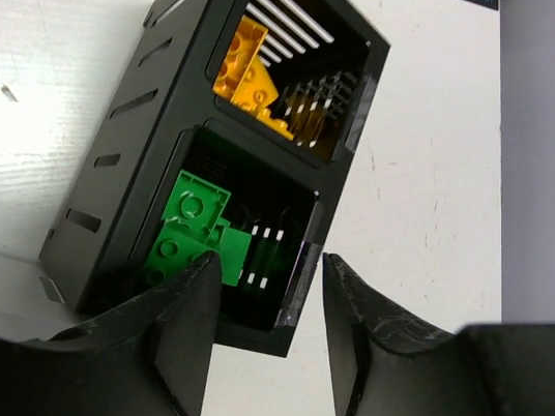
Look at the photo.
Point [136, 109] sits twenty centimetres from the camera.
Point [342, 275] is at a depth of twelve centimetres.
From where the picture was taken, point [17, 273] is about twenty centimetres away.
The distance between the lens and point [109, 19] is twenty-seven centimetres.
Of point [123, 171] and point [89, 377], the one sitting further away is point [123, 171].
